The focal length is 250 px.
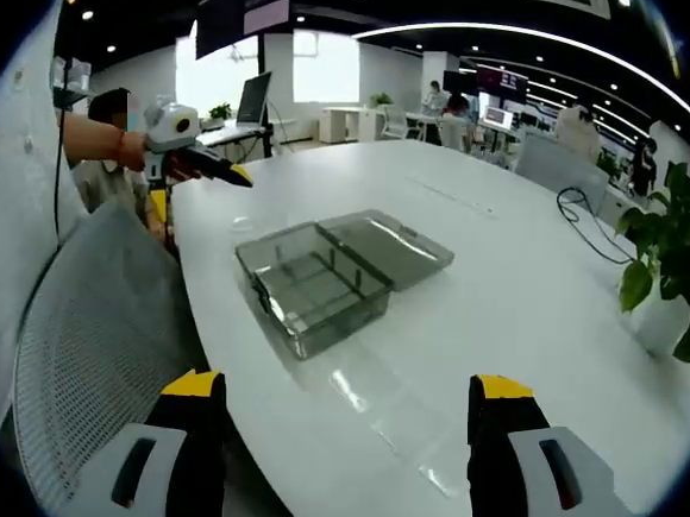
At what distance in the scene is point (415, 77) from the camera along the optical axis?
5.109m

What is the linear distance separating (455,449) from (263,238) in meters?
0.311

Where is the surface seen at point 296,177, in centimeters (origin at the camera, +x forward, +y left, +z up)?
(64.8, 13.0, 21.8)

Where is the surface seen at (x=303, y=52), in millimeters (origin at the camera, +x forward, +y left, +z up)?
(3769, 836, 4147)

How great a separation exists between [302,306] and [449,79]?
412.5 cm

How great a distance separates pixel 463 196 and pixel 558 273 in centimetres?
31.2

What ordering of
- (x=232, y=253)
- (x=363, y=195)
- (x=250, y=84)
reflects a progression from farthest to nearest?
1. (x=250, y=84)
2. (x=363, y=195)
3. (x=232, y=253)

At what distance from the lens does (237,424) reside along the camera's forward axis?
6.38 inches

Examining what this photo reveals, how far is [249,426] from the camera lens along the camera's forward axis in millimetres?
163

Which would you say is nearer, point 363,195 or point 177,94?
point 363,195

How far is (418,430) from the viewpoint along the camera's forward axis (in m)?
0.162

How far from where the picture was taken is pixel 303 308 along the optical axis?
0.273 meters

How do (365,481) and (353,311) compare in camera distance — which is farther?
(353,311)

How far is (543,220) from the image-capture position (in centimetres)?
49.9

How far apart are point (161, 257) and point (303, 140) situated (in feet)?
16.995

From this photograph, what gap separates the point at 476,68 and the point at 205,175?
2894 mm

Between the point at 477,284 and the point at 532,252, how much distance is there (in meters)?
0.188

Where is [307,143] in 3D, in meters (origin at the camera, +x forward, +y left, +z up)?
(4.688, 0.760, 2.335)

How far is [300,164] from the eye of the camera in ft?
2.488

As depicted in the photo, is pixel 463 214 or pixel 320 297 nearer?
pixel 320 297

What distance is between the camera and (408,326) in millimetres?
255

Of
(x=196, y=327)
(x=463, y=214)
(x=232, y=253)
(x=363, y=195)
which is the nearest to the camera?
(x=196, y=327)

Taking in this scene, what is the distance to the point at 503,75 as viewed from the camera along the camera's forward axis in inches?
66.02
